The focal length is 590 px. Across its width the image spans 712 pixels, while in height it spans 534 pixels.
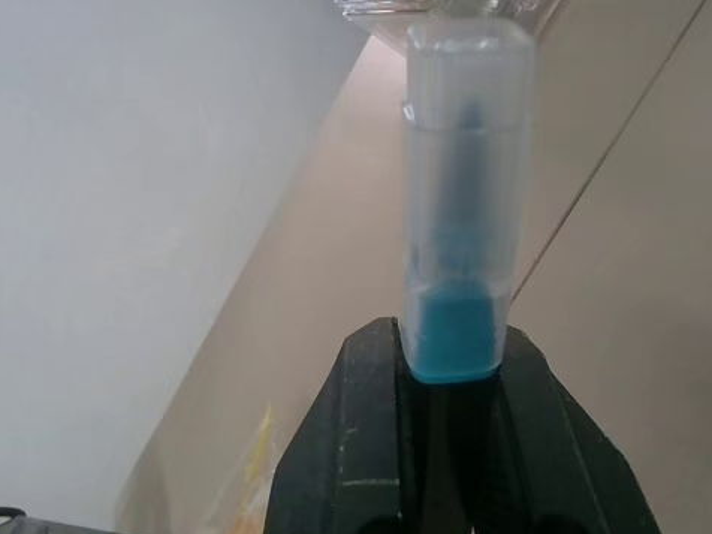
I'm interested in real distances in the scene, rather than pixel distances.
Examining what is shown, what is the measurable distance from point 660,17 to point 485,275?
283mm

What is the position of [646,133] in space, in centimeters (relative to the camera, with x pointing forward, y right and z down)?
(25.5, 12.7, -5.8)

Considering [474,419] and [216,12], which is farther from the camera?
[216,12]

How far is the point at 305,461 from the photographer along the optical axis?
0.063 m

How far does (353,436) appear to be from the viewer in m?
0.063

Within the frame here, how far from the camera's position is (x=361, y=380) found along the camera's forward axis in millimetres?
71

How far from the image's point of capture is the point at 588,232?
10.09 inches

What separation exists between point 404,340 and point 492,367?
1.1 cm

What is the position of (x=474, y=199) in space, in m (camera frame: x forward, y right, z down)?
(0.061, 0.012, -0.007)

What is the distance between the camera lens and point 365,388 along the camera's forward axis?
6.9 cm

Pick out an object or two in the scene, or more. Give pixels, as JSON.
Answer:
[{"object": "clear cap", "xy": [462, 195]}]

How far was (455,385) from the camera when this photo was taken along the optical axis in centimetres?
6.8

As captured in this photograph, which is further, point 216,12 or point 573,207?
point 216,12

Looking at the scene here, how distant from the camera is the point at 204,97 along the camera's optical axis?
83.7cm

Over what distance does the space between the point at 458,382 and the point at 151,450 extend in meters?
0.709

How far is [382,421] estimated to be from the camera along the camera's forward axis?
6.4 centimetres

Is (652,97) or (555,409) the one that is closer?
(555,409)
